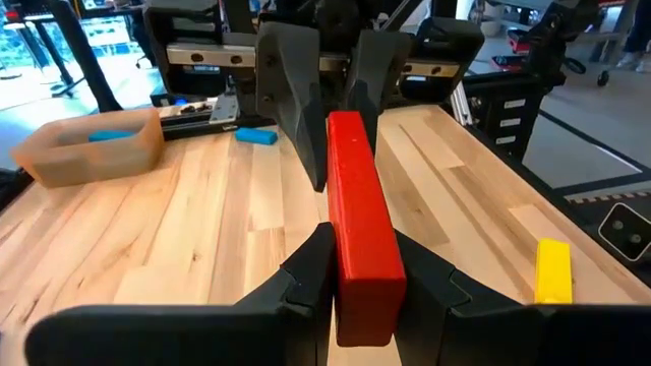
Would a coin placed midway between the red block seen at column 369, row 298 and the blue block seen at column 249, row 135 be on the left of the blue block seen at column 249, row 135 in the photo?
no
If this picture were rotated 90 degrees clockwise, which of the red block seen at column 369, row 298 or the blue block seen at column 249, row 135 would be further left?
the red block
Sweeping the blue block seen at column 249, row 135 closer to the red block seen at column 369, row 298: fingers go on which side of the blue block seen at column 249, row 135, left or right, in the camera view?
left
